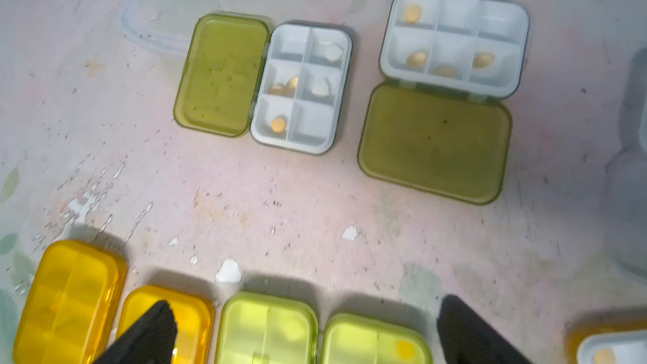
From the hand camera's perspective, the white compartmented tray @ <308, 51> is offset from the gripper centerline by 4.0 centimetres up.
To be level with the white compartmented tray @ <308, 51>, the gripper must still advance 18.6 centimetres.
To face the lime lid @ <220, 77> head-on, the hand should translate 7.1 centimetres left and 1.6 centimetres up.
Relative to the jaws, the side-to-side position of the white compartmented tray @ <308, 51> is 0.7 centimetres right.
